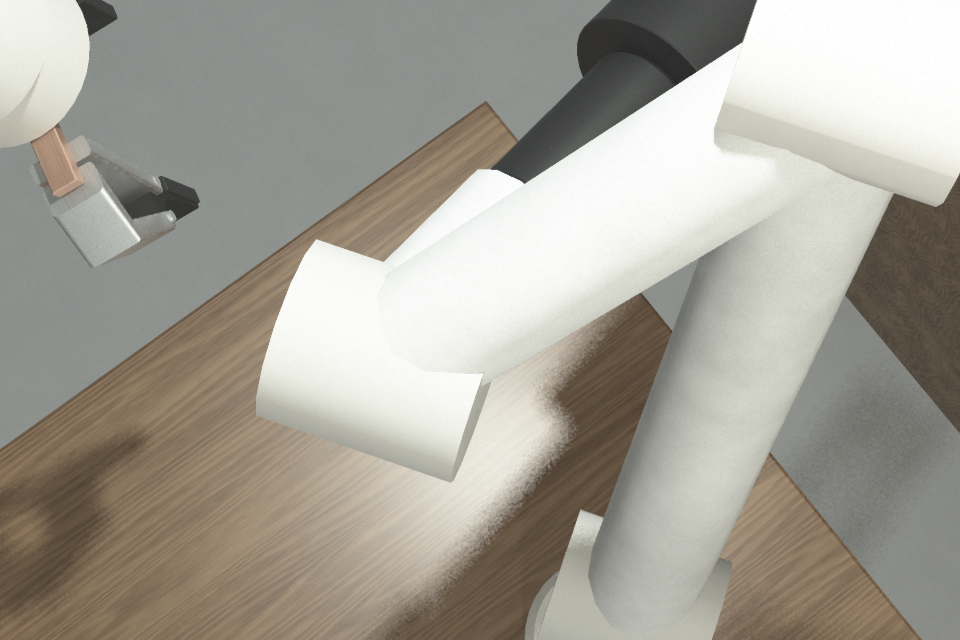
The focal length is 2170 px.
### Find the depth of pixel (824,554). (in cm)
around 106.9 cm

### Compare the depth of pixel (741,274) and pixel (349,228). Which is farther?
pixel (349,228)

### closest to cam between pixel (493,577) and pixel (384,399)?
pixel (384,399)

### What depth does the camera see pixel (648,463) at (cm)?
around 77.4 cm

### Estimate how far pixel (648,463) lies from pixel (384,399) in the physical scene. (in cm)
around 13.7 cm

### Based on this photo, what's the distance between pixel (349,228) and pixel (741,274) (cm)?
around 46.8 cm

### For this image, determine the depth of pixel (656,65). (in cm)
around 74.4 cm

